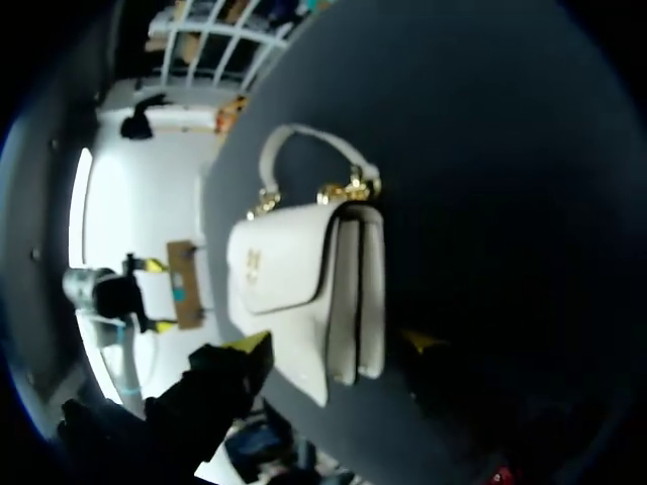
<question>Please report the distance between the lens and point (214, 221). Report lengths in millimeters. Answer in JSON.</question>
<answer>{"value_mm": 592}</answer>
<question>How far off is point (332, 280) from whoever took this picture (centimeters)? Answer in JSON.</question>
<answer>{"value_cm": 11.2}</answer>
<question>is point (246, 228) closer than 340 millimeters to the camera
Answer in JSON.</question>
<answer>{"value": true}</answer>
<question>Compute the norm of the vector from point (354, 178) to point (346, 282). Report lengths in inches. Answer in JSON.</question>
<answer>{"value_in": 2.8}</answer>
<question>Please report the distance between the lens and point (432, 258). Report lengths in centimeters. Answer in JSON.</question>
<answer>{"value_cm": 11.6}</answer>
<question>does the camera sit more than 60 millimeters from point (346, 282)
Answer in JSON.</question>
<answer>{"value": true}</answer>
